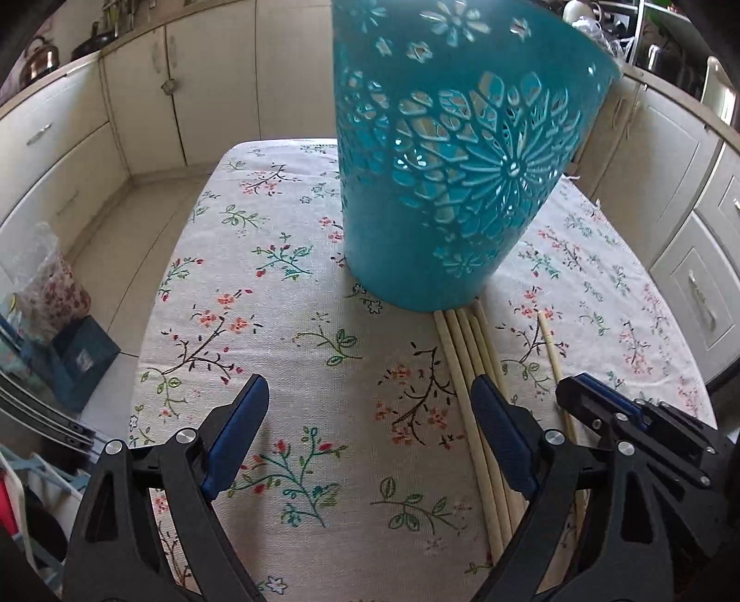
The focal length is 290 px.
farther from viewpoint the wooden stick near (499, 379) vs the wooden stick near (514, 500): The wooden stick near (499, 379).
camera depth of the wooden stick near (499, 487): 105 mm.
